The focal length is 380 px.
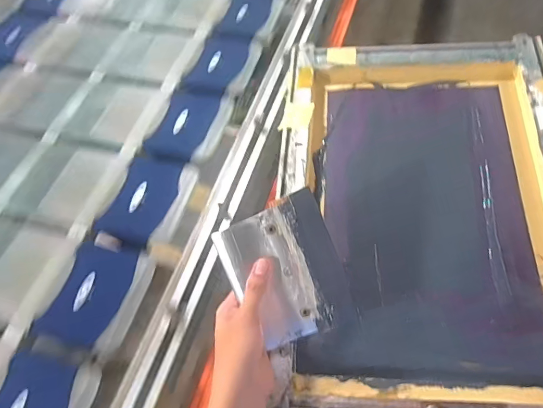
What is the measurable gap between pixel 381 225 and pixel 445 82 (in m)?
0.27

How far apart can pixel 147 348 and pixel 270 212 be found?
41.6 cm

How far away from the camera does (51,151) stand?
0.97 m

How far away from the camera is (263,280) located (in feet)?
1.30

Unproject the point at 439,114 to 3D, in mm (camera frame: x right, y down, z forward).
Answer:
(259, -135, 573)

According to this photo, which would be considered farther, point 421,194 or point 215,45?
point 215,45

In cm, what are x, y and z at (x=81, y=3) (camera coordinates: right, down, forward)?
(-57.4, -61.0, 126.9)

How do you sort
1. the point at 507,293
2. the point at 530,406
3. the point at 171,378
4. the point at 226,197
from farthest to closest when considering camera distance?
the point at 226,197 > the point at 171,378 > the point at 507,293 > the point at 530,406

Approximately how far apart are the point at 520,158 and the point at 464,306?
0.23 meters

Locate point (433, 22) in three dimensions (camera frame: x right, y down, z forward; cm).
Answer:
(87.4, -96.0, 202.6)

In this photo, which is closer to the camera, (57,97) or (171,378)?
(171,378)

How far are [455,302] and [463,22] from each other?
2.06 metres

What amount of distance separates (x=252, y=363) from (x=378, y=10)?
7.379 ft

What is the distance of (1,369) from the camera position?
2.338 ft

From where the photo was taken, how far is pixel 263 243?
40.8 cm

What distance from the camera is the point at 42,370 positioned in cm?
69.2

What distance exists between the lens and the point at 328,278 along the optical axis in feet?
1.34

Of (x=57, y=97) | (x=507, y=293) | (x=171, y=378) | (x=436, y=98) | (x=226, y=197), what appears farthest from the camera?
(x=57, y=97)

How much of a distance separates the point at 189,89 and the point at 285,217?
73.3 cm

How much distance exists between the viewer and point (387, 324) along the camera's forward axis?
0.45 metres

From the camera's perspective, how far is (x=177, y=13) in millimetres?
1196

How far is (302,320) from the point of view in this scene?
401 millimetres

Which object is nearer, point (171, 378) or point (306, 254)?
point (306, 254)
